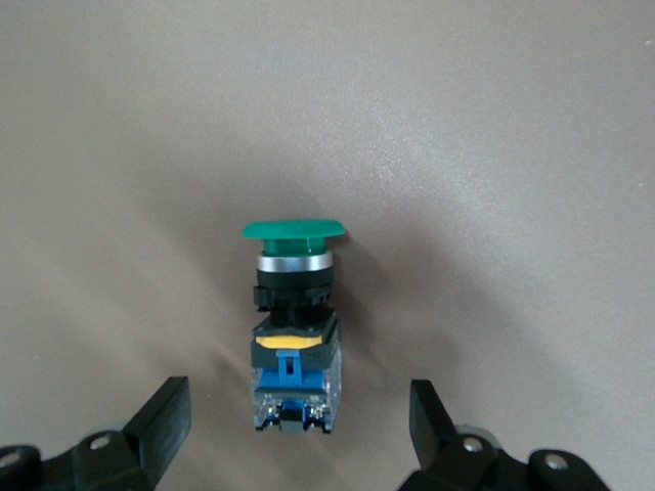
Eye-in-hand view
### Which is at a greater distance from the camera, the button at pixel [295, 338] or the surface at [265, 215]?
surface at [265, 215]

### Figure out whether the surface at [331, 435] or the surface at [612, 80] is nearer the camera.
surface at [612, 80]

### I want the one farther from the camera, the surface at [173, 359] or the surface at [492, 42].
surface at [173, 359]

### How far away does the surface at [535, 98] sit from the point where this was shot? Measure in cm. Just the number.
15.5

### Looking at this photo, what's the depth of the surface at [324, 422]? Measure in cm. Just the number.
14.7

